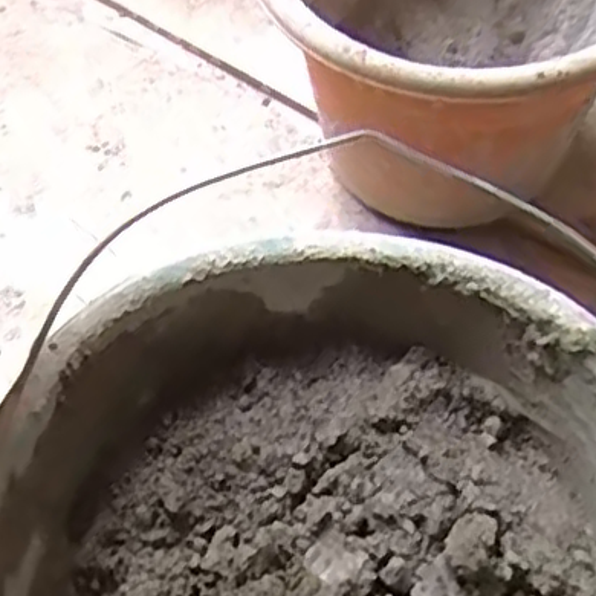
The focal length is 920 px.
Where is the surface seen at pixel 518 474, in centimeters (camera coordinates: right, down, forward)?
(8.9, 7.1, 37.5)

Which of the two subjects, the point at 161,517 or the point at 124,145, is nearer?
the point at 161,517

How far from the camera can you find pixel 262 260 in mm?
371

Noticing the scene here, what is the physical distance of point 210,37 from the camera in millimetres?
709

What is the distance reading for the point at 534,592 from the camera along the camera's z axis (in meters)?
0.34

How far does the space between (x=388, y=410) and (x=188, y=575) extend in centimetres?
10.1

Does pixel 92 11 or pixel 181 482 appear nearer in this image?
pixel 181 482

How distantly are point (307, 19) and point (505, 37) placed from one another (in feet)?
0.75

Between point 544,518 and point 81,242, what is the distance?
35.4 cm

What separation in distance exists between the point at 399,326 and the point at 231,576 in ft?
0.40

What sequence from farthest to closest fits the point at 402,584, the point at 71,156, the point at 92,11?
the point at 92,11 > the point at 71,156 > the point at 402,584

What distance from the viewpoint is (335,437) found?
0.37 metres

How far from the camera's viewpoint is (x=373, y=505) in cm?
35.9

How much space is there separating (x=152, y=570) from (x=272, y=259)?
12.8cm

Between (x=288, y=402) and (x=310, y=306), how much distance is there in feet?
0.14

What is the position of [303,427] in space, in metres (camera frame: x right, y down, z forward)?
(0.002, 0.052, 0.377)

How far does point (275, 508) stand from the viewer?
0.36 metres

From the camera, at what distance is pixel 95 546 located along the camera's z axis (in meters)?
0.35

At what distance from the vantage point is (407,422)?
0.37m

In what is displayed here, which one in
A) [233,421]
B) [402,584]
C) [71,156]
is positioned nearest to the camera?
[402,584]

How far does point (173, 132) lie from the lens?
658 mm

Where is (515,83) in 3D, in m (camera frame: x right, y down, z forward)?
(0.100, -0.098, 0.421)

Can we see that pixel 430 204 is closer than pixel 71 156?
Yes
